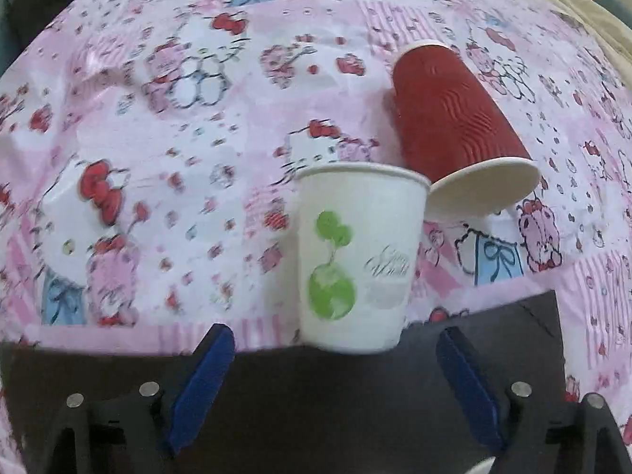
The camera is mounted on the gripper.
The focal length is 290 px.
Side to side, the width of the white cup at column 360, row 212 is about 5 cm.
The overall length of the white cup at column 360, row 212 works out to 8 cm.
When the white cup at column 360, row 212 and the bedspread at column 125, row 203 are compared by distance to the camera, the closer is the white cup.
